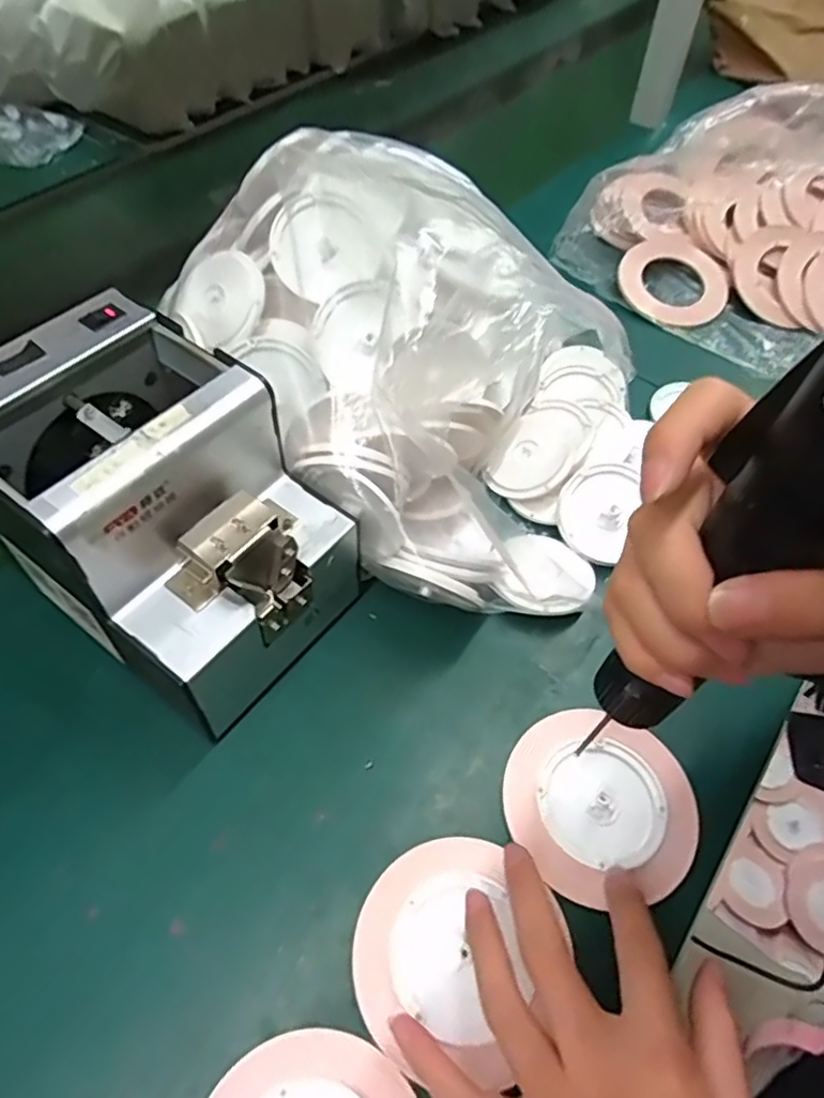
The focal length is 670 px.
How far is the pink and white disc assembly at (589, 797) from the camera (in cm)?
35.9
